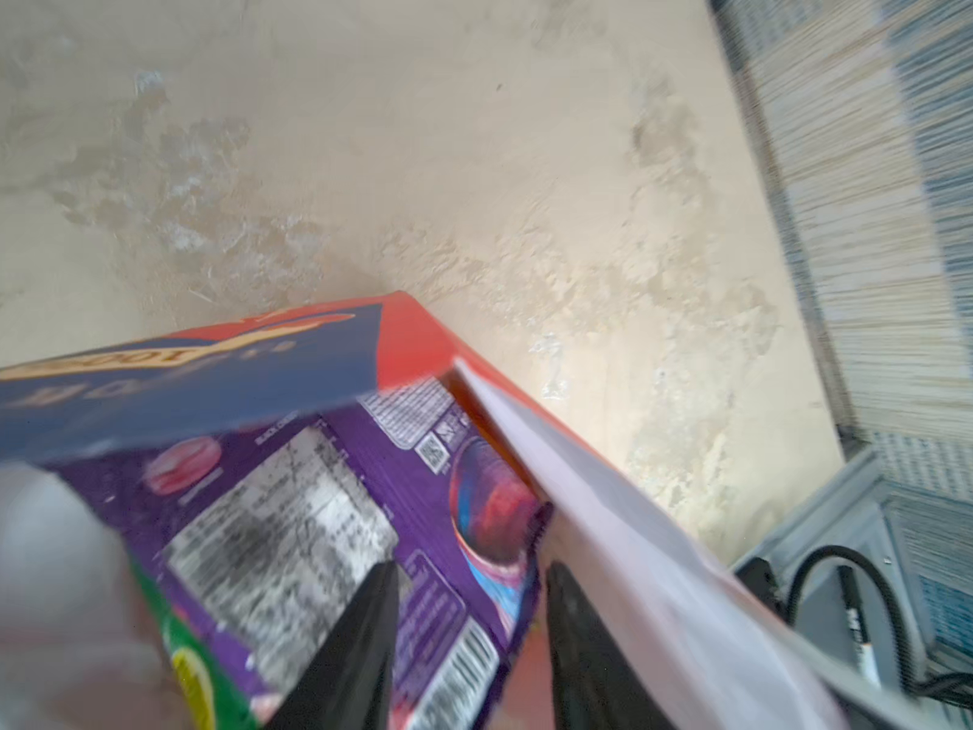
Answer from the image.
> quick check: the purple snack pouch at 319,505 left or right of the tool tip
The answer is left.
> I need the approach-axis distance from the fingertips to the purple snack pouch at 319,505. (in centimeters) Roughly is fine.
3 cm.
